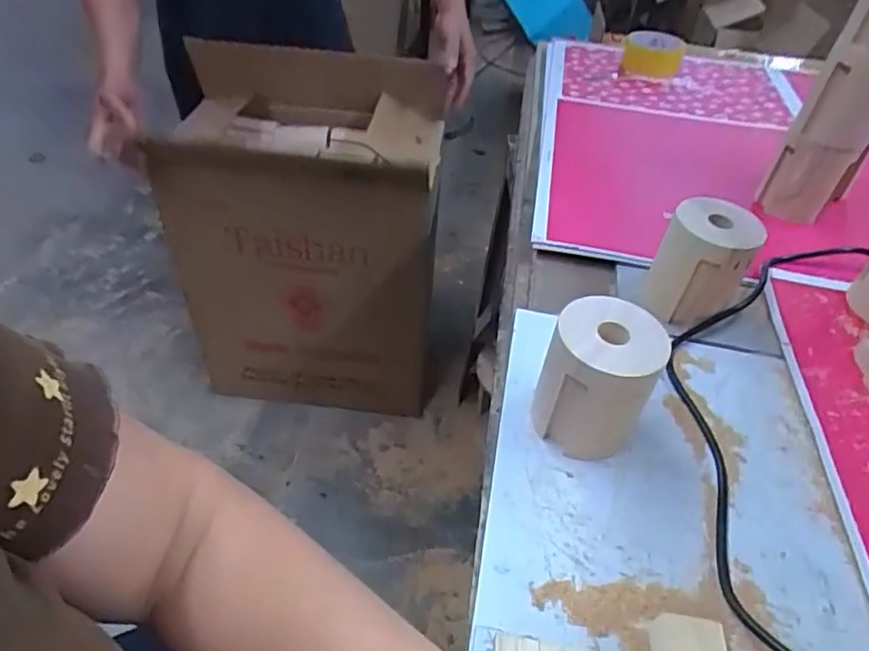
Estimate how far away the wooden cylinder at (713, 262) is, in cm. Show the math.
Edge pixels: (732, 202), (671, 325)
Physical size: about 13.2 cm
Size in the image = sqrt((732 - 671)^2 + (325 - 202)^2) = 137 px
Focal length: about 600 px
Distance from the camera = focal length * physical size / size in the image = 600 * 13.2 / 137 = 57.8 cm
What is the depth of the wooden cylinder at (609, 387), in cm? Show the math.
Edge pixels: (636, 304), (560, 449)
Physical size: about 12.4 cm
Size in the image = sqrt((636 - 560)^2 + (449 - 304)^2) = 164 px
Distance from the camera = focal length * physical size / size in the image = 600 * 12.4 / 164 = 45.4 cm
